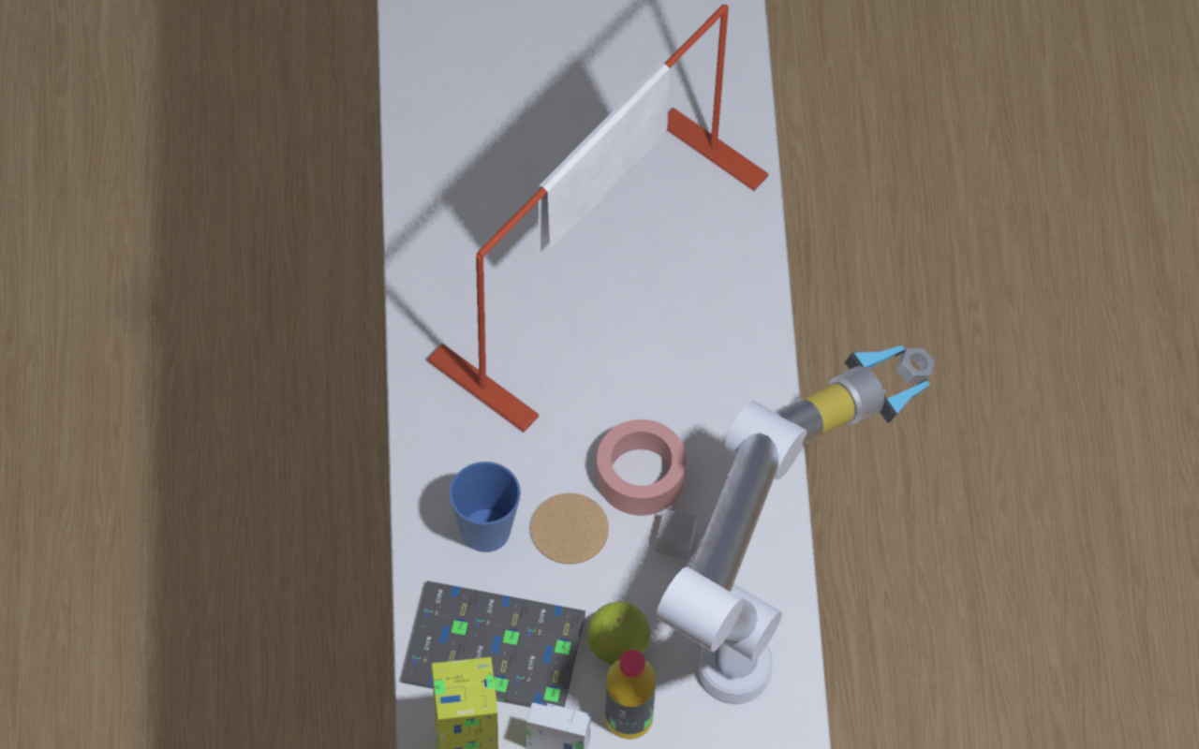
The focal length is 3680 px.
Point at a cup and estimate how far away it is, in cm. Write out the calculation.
Position in the image: (485, 504)
Edge pixels: (485, 462), (485, 551)
Size in the image = 551 − 462 = 89 px
Real size ≈ 11.2 cm
Distance from the camera = focal length × real size ÷ size in the image = 3680 × 11.2 ÷ 89 = 463.1 cm
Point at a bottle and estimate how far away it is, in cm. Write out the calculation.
Position in the image: (630, 696)
Edge pixels: (606, 693), (653, 695)
Size in the image = √((653 − 606)² + (695 − 693)²) = 47 px
Real size ≈ 5.6 cm
Distance from the camera = focal length × real size ÷ size in the image = 3680 × 5.6 ÷ 47 = 438.5 cm
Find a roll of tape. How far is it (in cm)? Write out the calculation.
Position in the image: (644, 440)
Edge pixels: (641, 419), (641, 515)
Size in the image = 515 − 419 = 96 px
Real size ≈ 12.1 cm
Distance from the camera = focal length × real size ÷ size in the image = 3680 × 12.1 ÷ 96 = 463.8 cm
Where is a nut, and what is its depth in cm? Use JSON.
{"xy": [910, 372], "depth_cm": 447.9}
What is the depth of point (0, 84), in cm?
600.8
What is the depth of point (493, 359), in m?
4.68
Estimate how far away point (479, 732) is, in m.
4.29
